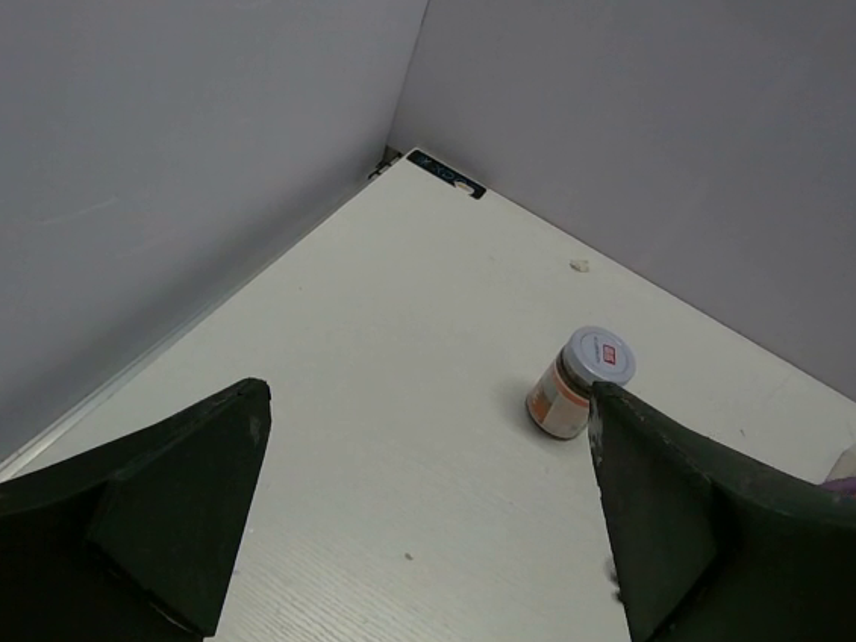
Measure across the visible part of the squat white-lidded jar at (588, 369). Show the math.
Actual size: about 10.5 cm
Endpoints: (538, 423), (618, 338)
Size in pixels = sqrt((618 - 538)^2 + (423 - 338)^2) = 117 px
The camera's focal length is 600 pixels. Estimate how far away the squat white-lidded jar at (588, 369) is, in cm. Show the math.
Depth = focal length * actual size / size in pixels = 600 * 10.5 / 117 = 53.8 cm
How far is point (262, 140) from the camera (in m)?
0.521
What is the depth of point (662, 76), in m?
0.628
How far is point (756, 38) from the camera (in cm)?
57.4
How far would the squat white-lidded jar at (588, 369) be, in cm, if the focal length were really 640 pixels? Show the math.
Depth = focal length * actual size / size in pixels = 640 * 10.5 / 117 = 57.4 cm
